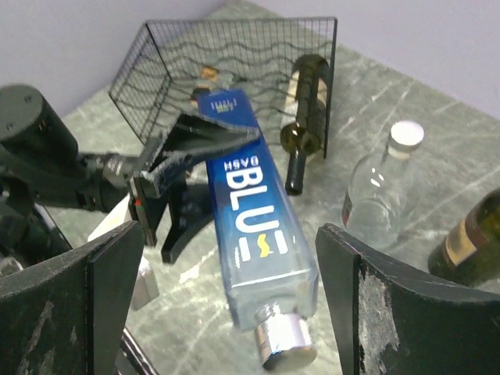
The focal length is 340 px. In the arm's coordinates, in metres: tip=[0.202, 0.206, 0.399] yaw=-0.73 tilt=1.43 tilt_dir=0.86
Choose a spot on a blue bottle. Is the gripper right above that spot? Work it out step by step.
Blue bottle: at (269, 271)
Where the gripper would land: (250, 280)
Error right in the picture ≈ 0.012 m
Error up in the picture ≈ 0.005 m
Picture right, in the arm's axes = (cos(yaw), sin(yaw)) = (cos(-0.73), sin(-0.73)) = (0.745, -0.667)
Picture up, in the arm's axes = (-sin(yaw), cos(yaw)) = (0.667, 0.745)
Move = error right × picture right + error up × picture up = 0.012 × (0.745, -0.667) + 0.005 × (0.667, 0.745) = (0.012, -0.004) m
Target = tip + move = (0.202, 0.206) + (0.012, -0.004) = (0.214, 0.202) m
Distance to move = √(0.012² + (-0.004)²) = 0.013 m
Lined up (within 0.02 m)? 0.013 < 0.02, so yes
